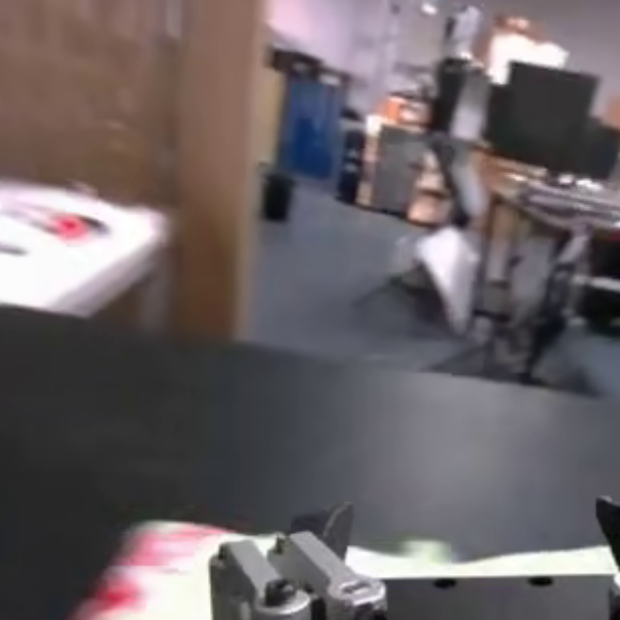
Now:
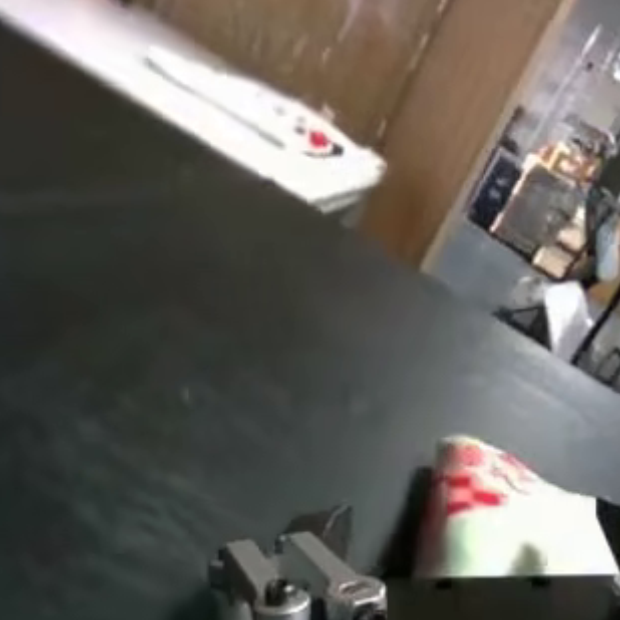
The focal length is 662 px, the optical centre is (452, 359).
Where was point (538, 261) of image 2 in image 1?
[415, 215]
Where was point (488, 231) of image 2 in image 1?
[358, 206]
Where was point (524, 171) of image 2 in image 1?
[371, 135]
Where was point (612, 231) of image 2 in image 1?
[464, 166]
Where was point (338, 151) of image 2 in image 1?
[99, 227]
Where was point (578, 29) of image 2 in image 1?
out of view
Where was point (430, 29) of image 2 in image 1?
[169, 59]
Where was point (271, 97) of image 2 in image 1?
[12, 199]
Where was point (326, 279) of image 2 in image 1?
[56, 394]
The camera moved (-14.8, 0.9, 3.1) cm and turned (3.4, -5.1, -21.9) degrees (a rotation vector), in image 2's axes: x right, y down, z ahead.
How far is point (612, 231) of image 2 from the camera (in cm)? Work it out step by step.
Same point in image 1: (464, 166)
Lens distortion: small
Corrected for the turn = (464, 166) rotated by (-3.4, 5.1, 21.9) degrees = (585, 235)
Parallax in x = 585 - 612 = -27 px
Pixels from centre = 585 - 452 = 133 px
Depth = (focal length * move right - pixels from centre * move ahead) / parallax = (662 * (-14.8) - 133 * 3.1) / (-27) = (-9797.6 - 412.3) / (-27) = -10209.9 / (-27) = 378.1 cm
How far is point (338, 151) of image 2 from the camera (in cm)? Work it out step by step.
Same point in image 1: (99, 227)
Lens distortion: small
Corrected for the turn = (99, 227) rotated by (-3.4, 5.1, 21.9) degrees = (237, 166)
Parallax in x = 237 - 338 = -101 px
Pixels from centre = 237 - 452 = -215 px
Depth = (focal length * move right - pixels from centre * move ahead) / parallax = (662 * (-14.8) - (-215) * 3.1) / (-101) = (-9797.6 - (-666.5)) / (-101) = -9131.1 / (-101) = 90.4 cm
